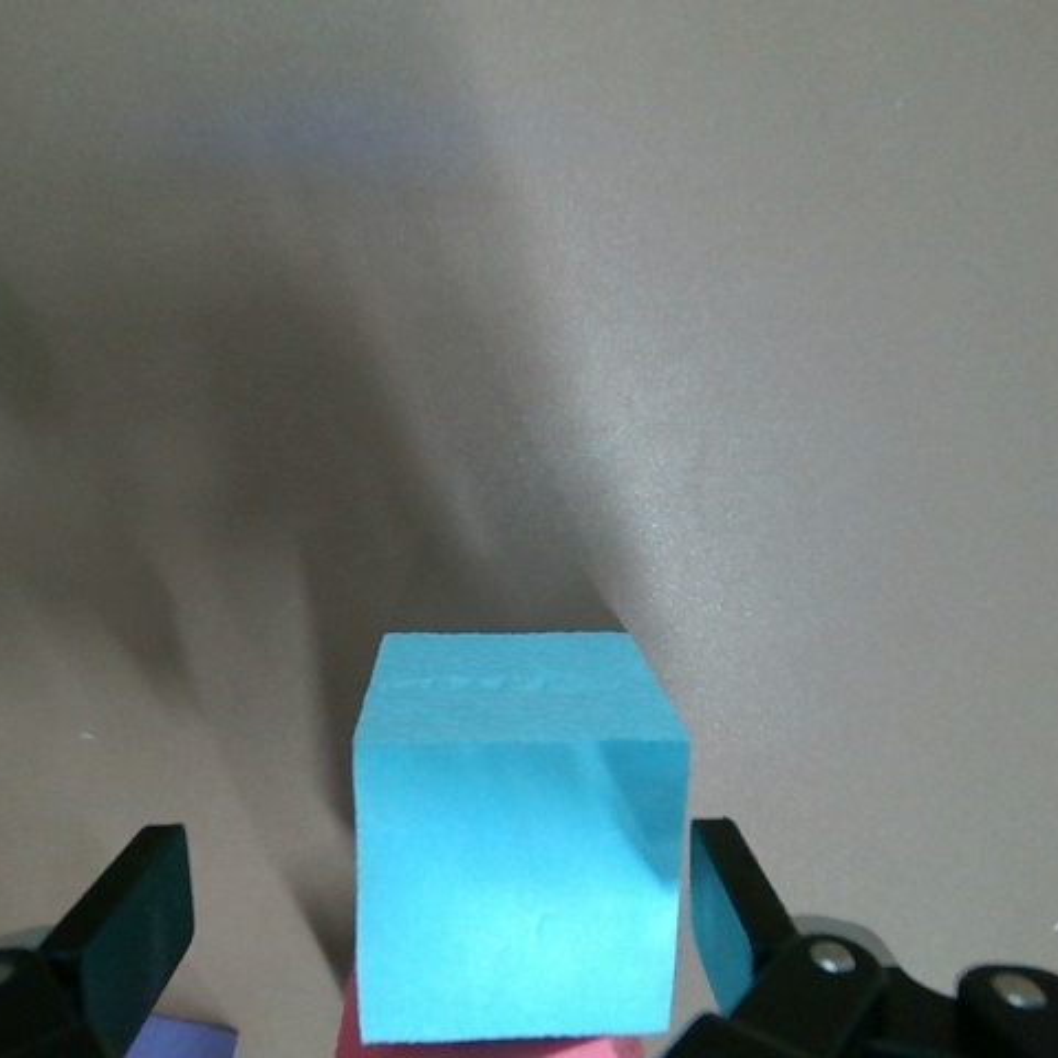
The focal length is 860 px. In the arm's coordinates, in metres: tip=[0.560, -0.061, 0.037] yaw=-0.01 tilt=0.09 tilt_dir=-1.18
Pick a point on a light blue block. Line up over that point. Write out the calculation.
Light blue block: at (521, 761)
Spot straight below the gripper: (442, 842)
Error right in the image ~ 0.014 m
Error up in the image ~ 0.023 m
Image right, in the arm's axes = (cos(yaw), sin(yaw)) = (cos(-0.01), sin(-0.01)) = (1.000, -0.010)
Image up, in the arm's axes = (-sin(yaw), cos(yaw)) = (0.010, 1.000)
Move = error right * image right + error up * image up = 0.014 * (1.000, -0.010) + 0.023 * (0.010, 1.000) = (0.014, 0.023) m
New position = tip + move = (0.560, -0.061) + (0.014, 0.023) = (0.574, -0.038) m
Distance to move = sqrt(0.014**2 + 0.023**2) = 0.027 m
Already lined up (within 0.02 m)? 0.027 >= 0.02, so no
